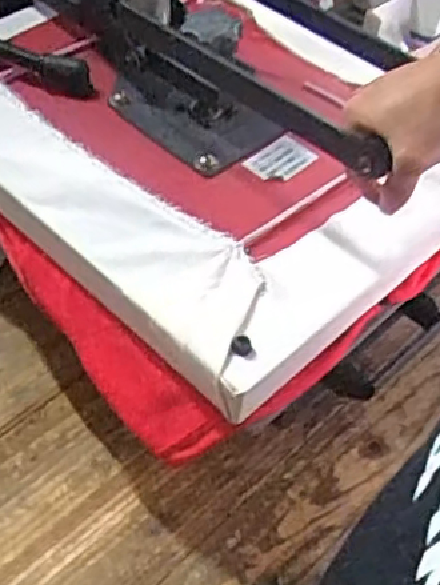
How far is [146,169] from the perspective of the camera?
0.694 m

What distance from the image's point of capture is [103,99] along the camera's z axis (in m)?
0.750

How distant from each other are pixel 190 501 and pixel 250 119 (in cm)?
34.2

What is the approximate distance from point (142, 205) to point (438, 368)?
1.157 feet

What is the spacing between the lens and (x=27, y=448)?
0.719 m

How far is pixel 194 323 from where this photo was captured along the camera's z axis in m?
0.594

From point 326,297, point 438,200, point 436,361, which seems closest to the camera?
point 326,297

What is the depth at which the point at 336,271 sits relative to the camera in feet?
2.110

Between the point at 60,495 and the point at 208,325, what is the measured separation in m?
0.221

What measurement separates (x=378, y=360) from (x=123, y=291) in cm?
31.6

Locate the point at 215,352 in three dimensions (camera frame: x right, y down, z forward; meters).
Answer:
(-0.003, 0.042, 0.583)

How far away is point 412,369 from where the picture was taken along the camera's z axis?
32.46 inches

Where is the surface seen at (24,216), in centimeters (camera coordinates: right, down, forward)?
(-15.9, -6.2, 66.5)

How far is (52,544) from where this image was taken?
2.199 ft

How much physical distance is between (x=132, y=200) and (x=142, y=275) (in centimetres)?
8.0

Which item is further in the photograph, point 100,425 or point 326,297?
point 100,425

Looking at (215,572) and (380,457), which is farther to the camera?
(380,457)

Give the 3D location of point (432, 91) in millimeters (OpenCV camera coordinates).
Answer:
(143, -135, 550)

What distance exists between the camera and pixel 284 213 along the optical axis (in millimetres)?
674

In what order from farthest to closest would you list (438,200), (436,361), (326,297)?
1. (436,361)
2. (438,200)
3. (326,297)

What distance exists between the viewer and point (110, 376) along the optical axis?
25.64 inches

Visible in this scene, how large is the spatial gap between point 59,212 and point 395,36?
0.658 meters
